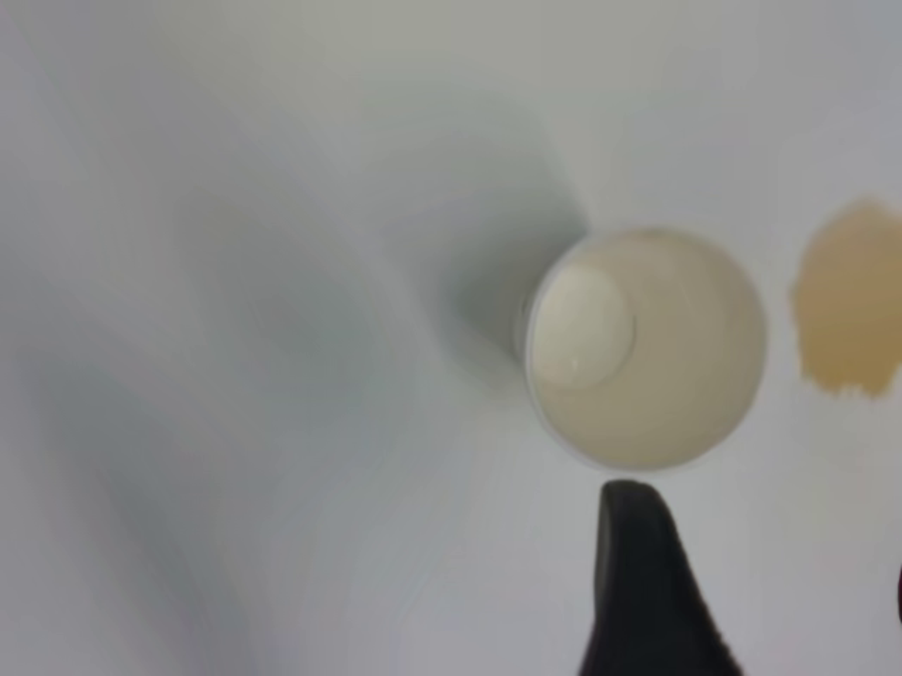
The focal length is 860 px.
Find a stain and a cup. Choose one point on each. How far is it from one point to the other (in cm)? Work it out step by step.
Stain: at (847, 295), depth: about 45.1 cm
Cup: at (640, 334), depth: about 44.4 cm
Offset in the image plane: about 11.0 cm
Depth offset = 45.1 - 44.4 = 0.7 cm
Straight-line distance = sqrt(offset in the image plane^2 + depth offset^2) = sqrt(11.0^2 + 0.7^2) = 11.0 cm
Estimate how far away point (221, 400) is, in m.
0.425
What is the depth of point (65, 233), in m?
0.405
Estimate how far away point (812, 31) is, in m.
0.432
